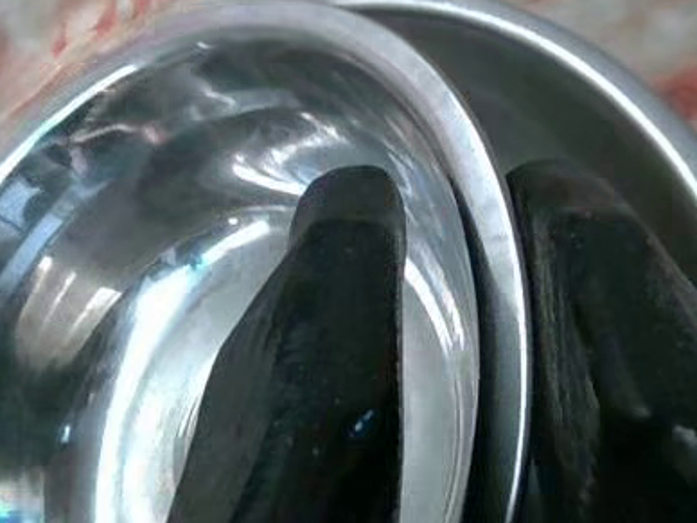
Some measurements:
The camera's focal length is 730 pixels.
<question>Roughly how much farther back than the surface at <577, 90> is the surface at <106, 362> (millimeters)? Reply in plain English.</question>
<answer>I'd say 40 millimetres.</answer>
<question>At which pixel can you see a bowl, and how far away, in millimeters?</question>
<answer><81, 263>, 170 millimetres</answer>
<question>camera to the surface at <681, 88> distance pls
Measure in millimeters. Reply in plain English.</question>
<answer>That's 140 millimetres.</answer>
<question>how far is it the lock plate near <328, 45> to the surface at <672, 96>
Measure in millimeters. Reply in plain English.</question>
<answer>I can't see the lock plate here.</answer>
